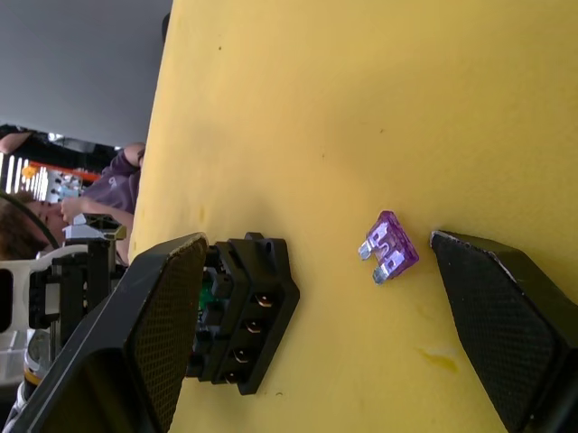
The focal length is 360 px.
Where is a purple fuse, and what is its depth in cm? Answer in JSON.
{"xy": [390, 247], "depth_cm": 10.4}
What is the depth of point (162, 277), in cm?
6.9
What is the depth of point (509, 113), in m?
0.09
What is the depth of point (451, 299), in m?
0.09
